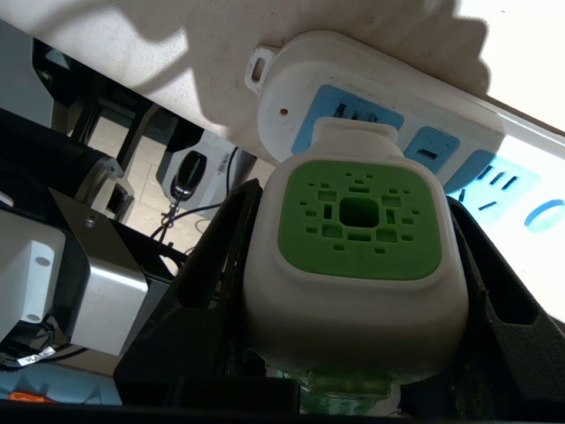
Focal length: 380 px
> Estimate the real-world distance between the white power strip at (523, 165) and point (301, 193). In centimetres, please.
About 11.9 cm apart.
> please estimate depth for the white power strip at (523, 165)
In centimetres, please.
Roughly 15.7 cm from the viewpoint.
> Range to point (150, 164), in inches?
That's 38.4 in.
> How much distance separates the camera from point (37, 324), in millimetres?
421 mm, roughly.
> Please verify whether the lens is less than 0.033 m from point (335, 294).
no
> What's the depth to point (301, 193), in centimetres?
Estimated at 9.3 cm.
